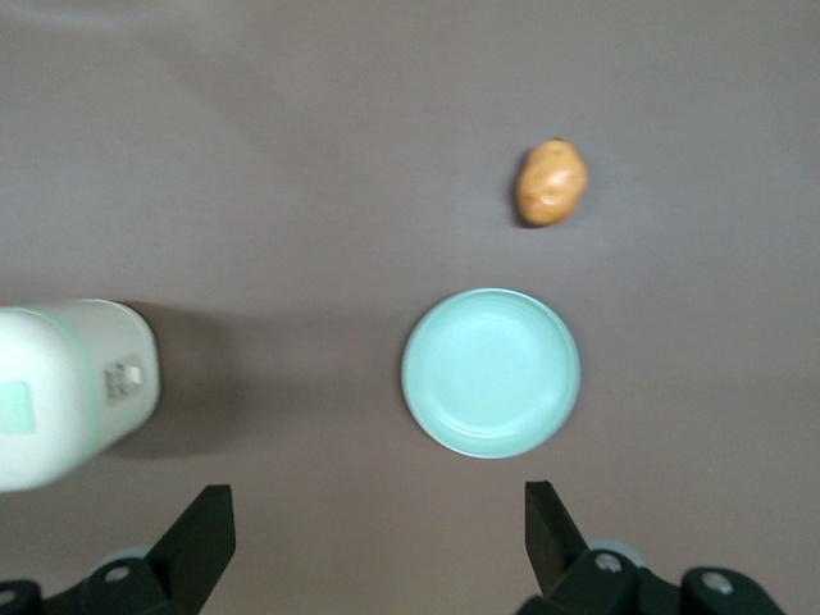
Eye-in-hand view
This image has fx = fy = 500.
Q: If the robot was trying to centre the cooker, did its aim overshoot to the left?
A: no
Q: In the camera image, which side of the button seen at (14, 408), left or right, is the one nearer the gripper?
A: right
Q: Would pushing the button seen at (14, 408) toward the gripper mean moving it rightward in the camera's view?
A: yes
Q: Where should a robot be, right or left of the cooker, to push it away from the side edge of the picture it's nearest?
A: left
